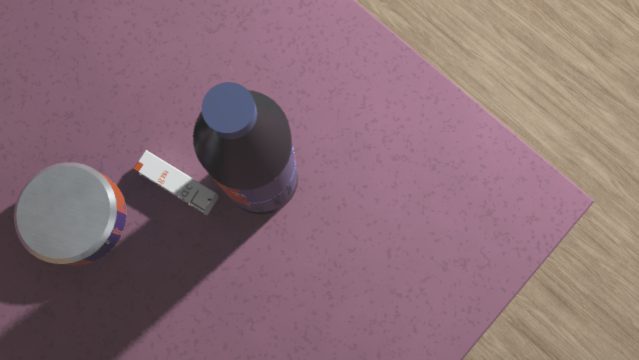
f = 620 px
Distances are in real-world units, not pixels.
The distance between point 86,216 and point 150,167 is 66 mm.
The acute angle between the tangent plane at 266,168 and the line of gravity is 25°.
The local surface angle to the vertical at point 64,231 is 90°.
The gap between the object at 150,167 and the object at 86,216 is 21 mm.
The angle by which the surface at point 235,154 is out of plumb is 25°.
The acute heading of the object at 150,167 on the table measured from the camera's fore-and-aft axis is 59°.
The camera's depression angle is 79°.
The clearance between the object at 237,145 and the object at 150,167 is 8 mm.
